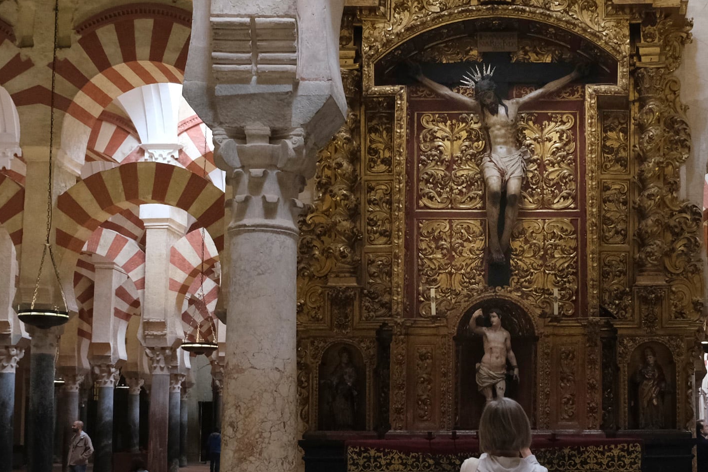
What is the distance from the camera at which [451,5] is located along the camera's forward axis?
896 centimetres

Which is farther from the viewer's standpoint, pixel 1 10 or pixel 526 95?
pixel 1 10

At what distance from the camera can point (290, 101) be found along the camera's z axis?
4722mm

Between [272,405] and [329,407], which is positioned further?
[329,407]

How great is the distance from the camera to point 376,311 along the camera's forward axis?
8783 mm

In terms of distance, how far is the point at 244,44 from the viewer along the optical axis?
472cm

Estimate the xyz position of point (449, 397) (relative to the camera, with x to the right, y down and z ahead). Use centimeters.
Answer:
(70, 120, 854)

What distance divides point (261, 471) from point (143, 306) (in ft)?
42.4

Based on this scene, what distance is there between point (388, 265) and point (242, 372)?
4364 mm

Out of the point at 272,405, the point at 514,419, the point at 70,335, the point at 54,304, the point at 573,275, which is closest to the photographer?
the point at 514,419

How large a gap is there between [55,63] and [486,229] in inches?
206

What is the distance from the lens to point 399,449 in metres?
7.35

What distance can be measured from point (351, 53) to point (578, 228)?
2.24 m

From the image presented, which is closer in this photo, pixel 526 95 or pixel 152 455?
pixel 526 95

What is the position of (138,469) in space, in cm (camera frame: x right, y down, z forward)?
(-190, 207, 1048)

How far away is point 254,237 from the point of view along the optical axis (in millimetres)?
4704

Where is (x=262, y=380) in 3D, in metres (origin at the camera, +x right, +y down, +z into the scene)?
(-0.35, 0.56, 4.56)

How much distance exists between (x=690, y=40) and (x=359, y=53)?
2674 mm

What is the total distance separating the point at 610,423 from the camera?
27.5 feet

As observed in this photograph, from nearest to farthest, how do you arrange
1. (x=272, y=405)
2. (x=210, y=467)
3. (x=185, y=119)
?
(x=272, y=405), (x=185, y=119), (x=210, y=467)

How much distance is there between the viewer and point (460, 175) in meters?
8.96

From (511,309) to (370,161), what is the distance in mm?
1590

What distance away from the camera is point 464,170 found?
896 centimetres
